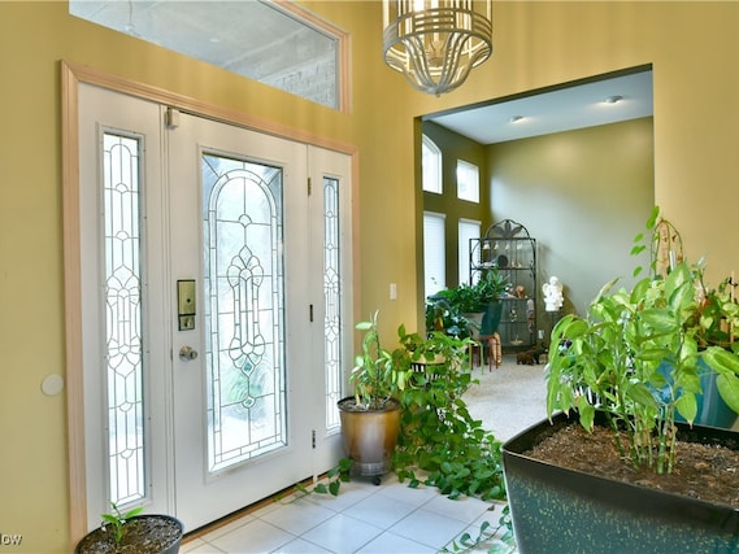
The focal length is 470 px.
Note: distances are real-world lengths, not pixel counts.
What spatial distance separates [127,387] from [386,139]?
229 centimetres

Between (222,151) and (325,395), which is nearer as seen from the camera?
(222,151)

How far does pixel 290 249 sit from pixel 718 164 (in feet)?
7.48

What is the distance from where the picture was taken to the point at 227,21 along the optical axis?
96.3 inches

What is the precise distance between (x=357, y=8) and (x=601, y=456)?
9.95ft

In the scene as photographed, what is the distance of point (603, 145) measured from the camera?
6540mm

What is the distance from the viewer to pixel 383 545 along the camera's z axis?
2143 millimetres

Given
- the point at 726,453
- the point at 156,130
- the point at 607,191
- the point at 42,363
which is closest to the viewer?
the point at 726,453

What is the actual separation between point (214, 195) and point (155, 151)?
1.14 feet

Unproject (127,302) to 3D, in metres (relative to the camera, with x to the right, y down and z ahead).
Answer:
(-1.03, 0.11, 2.00)

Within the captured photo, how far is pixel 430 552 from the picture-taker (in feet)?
6.85

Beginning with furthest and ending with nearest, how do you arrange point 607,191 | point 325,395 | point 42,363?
point 607,191
point 325,395
point 42,363

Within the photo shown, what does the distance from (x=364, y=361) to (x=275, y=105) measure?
1.56 metres

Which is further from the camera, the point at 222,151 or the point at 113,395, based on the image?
the point at 222,151

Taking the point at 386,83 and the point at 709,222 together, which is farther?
the point at 386,83

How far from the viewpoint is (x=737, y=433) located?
1102 mm

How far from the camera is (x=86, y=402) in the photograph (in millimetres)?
1851

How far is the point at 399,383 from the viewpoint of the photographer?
276 cm

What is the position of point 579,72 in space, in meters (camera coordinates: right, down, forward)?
(1.24, -1.21, 2.79)

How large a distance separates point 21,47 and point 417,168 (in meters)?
2.47

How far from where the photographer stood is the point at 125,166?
2.00 m

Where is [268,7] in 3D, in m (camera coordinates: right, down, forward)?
(-0.56, -1.49, 2.58)

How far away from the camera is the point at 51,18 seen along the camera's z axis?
179 cm
